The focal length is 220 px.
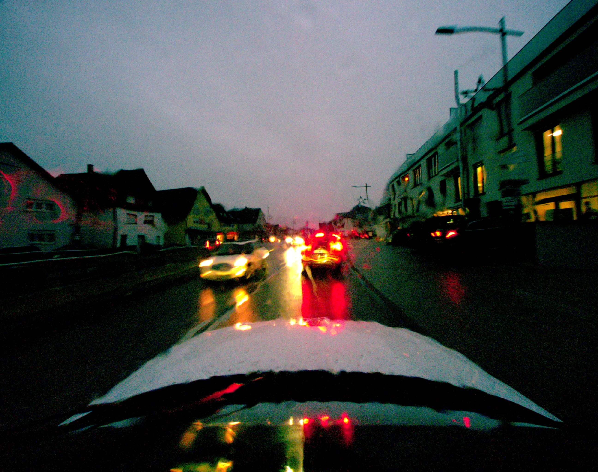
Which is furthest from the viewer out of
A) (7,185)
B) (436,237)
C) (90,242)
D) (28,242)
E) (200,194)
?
(200,194)

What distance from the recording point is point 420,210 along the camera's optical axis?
26650 mm

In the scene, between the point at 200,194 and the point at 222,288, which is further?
the point at 200,194

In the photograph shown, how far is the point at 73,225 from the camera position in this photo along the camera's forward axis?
21.7 m

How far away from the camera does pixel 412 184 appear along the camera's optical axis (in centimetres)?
2831

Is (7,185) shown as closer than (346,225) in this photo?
Yes

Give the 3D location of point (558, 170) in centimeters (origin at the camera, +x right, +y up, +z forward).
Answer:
(1229, 305, 1078)

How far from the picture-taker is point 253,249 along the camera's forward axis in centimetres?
1009

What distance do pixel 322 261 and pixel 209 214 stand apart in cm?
4657

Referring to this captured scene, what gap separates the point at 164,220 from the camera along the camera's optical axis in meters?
42.2

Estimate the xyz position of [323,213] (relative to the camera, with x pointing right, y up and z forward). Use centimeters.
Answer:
(84, 85, 921)

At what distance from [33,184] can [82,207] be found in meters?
10.2

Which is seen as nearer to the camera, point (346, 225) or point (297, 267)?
point (297, 267)

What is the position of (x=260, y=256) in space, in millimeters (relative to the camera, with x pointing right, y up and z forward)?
(-1828, -929, 9645)

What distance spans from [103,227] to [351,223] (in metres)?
65.0

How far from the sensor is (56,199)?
2207 centimetres

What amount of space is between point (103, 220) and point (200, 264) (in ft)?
93.1

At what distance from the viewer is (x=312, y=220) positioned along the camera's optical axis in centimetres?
925

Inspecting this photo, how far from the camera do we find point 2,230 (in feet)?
59.3

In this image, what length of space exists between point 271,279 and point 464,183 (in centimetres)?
1793

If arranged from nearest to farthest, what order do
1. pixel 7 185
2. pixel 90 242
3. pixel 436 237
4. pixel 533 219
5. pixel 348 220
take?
1. pixel 533 219
2. pixel 436 237
3. pixel 7 185
4. pixel 90 242
5. pixel 348 220

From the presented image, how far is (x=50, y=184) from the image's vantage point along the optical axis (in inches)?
849

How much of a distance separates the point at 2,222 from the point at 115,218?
1148 cm
